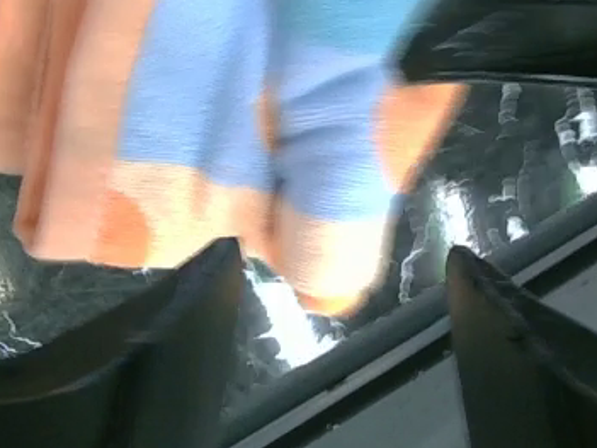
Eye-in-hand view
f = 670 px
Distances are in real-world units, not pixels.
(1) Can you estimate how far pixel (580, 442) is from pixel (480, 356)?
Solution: about 0.046 m
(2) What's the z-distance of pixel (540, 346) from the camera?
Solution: about 0.086 m
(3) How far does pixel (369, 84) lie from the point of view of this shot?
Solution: about 0.185 m
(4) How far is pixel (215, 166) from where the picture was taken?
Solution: about 0.202 m
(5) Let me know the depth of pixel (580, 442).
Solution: about 0.060 m
